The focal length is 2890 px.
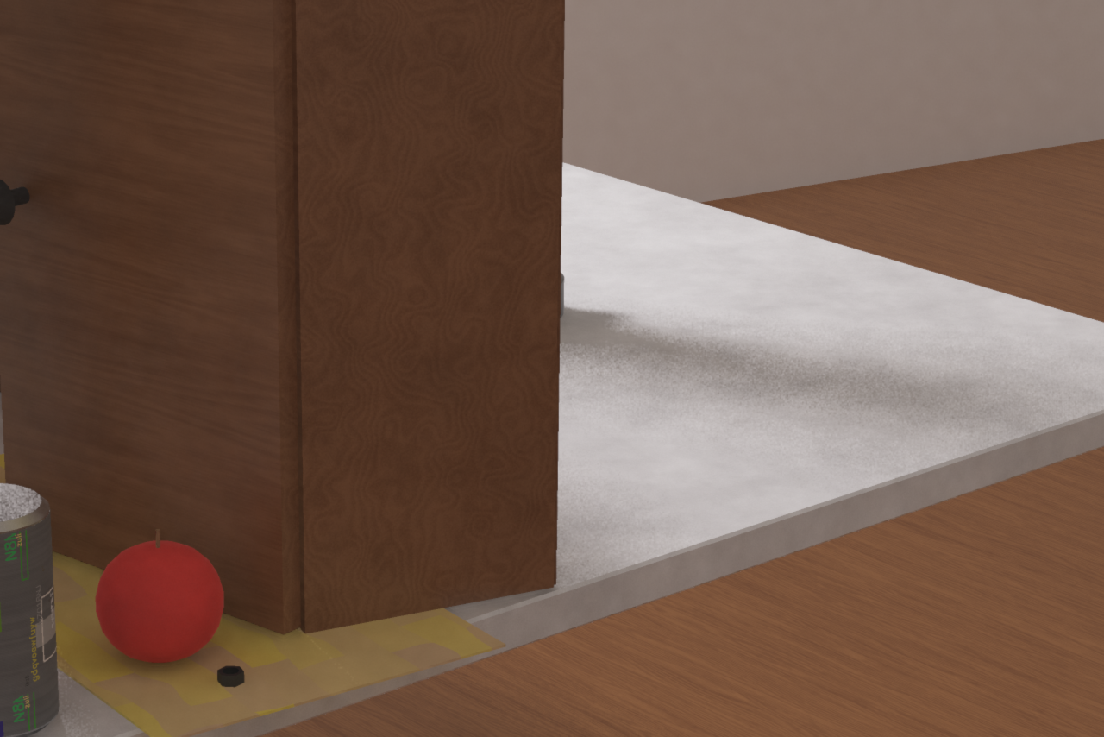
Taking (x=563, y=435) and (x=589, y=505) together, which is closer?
(x=589, y=505)

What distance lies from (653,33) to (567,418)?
3.66 metres

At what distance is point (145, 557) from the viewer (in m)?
1.57

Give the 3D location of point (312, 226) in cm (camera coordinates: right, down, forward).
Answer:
(-12.9, -7.7, 156.1)

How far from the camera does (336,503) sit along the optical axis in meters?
1.62

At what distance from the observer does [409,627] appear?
1.64 meters

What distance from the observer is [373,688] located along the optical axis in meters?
1.62

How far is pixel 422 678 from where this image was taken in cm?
164.4

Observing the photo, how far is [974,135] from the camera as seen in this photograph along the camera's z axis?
6099mm

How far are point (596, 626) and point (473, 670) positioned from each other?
20.9cm

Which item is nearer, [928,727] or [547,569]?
[547,569]

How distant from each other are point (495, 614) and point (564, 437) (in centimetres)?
30.0

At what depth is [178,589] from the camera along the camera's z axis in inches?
61.49

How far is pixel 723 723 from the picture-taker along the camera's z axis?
137.17 inches

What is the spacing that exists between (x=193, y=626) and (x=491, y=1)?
0.38 m

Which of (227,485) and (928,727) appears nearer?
(227,485)

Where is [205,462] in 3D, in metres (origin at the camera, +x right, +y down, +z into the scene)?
(-0.195, 0.053, 1.631)

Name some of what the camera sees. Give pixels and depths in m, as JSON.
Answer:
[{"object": "nut", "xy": [230, 676], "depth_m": 1.562}]
